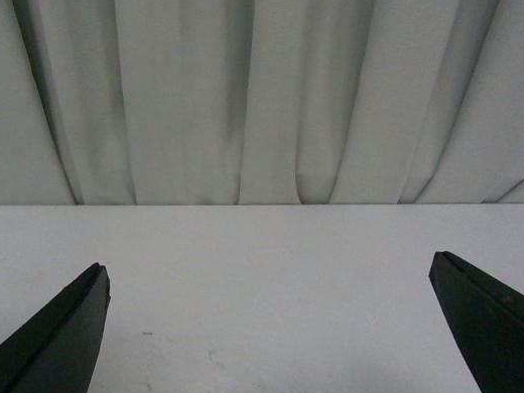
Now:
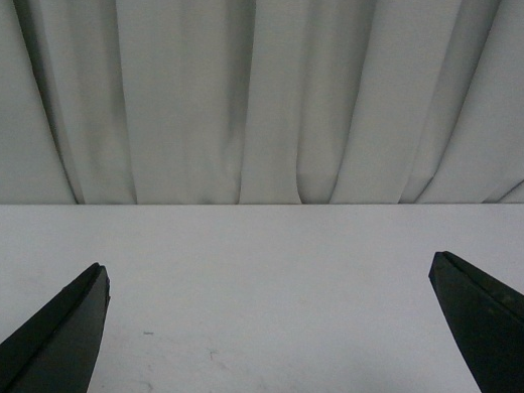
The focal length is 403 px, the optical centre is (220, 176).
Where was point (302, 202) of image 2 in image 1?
[302, 202]
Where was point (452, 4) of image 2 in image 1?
[451, 4]
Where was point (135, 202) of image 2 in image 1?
[134, 202]
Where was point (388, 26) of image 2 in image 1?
[386, 26]
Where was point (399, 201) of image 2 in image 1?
[398, 201]
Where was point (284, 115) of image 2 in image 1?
[283, 115]
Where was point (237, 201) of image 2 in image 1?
[236, 201]
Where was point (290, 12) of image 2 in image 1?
[289, 13]
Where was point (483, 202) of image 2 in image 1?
[482, 202]
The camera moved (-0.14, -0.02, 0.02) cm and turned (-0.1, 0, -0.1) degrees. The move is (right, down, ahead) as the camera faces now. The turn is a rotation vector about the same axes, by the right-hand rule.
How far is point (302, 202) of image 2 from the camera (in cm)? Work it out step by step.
Same point in image 1: (302, 202)
Lens distortion: small
Without the rotation = (302, 202) rotated by (0.1, 0, 0.1) degrees = (302, 201)
Parallax in y = 201 - 202 = -1 px, too small to triangulate
Depth ≈ 56.9 cm
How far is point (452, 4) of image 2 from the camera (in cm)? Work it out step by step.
Same point in image 1: (451, 4)
Lens distortion: small
Without the rotation = (451, 4) rotated by (0.1, 0, 0.1) degrees = (451, 4)
Parallax in x = 451 - 452 = -1 px, too small to triangulate
Depth ≈ 37.7 cm
